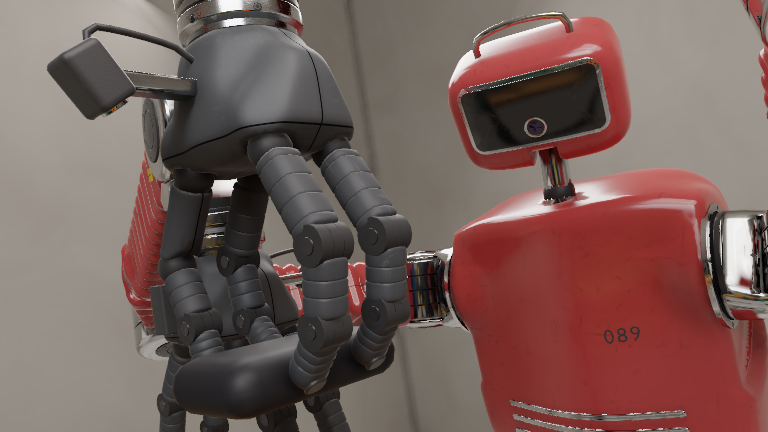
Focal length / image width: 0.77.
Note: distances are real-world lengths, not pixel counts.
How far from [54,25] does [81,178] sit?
0.501 meters

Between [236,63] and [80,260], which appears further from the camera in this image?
[80,260]

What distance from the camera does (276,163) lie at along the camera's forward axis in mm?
242

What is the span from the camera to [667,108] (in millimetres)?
2107

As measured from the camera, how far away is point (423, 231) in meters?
2.838

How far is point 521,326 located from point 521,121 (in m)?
0.248

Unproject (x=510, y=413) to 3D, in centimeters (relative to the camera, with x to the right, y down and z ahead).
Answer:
(16.2, 25.3, 76.4)

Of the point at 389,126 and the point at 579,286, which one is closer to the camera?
the point at 579,286

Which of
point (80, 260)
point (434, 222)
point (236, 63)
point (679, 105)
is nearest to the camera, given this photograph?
point (236, 63)

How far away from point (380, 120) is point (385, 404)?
1373mm

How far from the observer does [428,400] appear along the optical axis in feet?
9.495

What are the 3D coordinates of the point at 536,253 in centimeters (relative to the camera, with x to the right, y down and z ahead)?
(17.5, 4.3, 68.3)

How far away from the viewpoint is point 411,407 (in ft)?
9.729

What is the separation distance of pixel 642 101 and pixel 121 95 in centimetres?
222.1

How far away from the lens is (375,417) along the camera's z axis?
276.5cm

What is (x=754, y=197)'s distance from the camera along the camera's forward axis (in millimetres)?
1957

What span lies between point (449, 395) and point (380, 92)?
4.911ft

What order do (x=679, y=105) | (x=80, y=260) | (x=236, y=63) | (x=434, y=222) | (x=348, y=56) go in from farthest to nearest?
(x=348, y=56), (x=434, y=222), (x=679, y=105), (x=80, y=260), (x=236, y=63)

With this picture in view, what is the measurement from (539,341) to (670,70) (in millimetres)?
1743

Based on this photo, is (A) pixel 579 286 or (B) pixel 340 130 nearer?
(B) pixel 340 130

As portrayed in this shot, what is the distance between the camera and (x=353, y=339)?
275mm

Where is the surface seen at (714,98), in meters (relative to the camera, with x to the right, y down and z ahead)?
(1.114, -0.396, 2.011)

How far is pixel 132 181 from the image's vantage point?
2044mm
